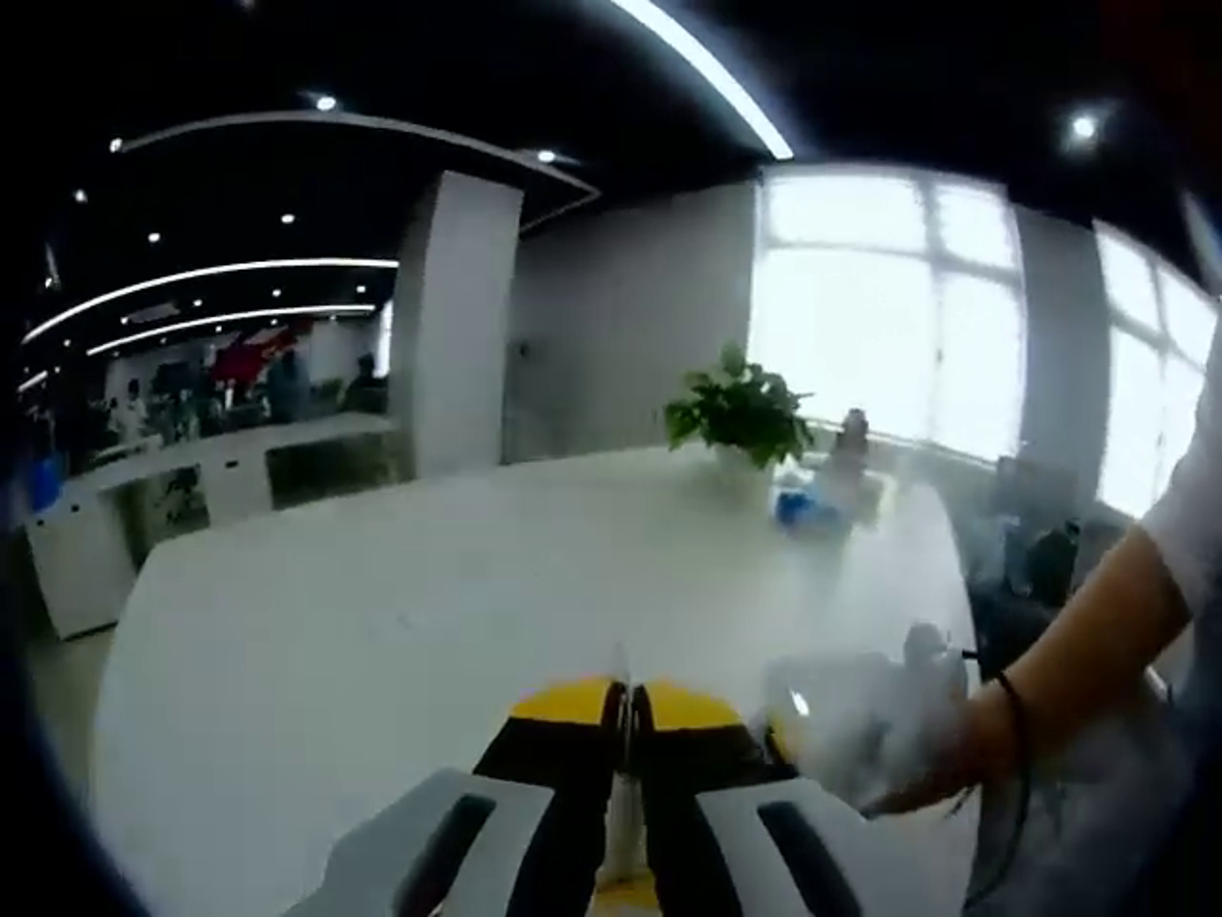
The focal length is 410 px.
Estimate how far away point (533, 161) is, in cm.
190.4
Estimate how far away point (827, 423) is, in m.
2.04
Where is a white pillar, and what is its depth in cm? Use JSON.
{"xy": [461, 243], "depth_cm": 214.7}
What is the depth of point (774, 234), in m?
1.95
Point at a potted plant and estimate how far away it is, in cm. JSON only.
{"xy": [739, 405], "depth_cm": 97.8}
